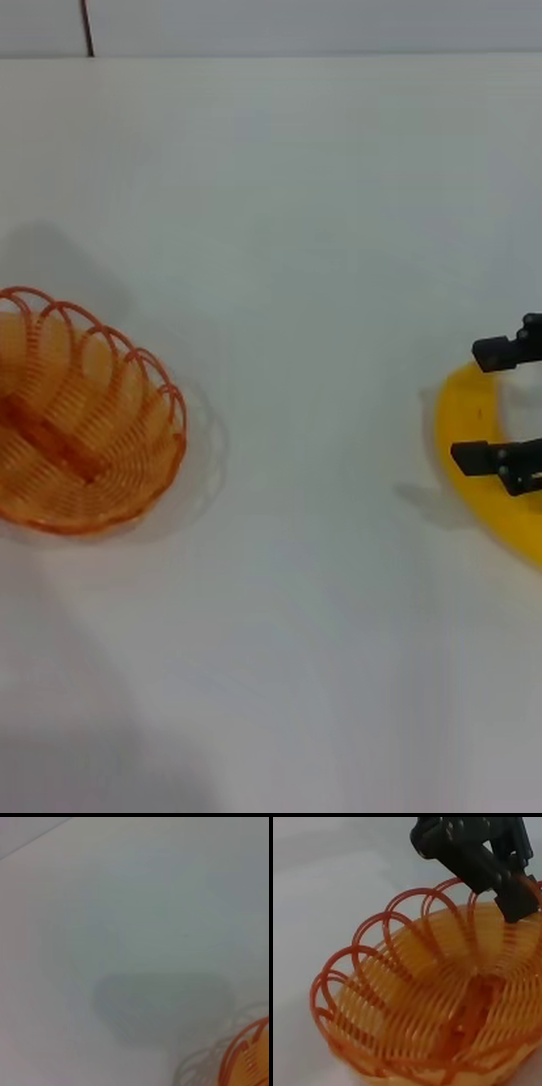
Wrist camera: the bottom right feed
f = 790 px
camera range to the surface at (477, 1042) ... 15.1 in
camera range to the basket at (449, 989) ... 16.6 in
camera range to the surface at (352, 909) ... 21.4 in
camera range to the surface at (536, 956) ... 16.5 in
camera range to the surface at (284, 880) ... 23.6 in
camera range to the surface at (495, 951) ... 17.0 in
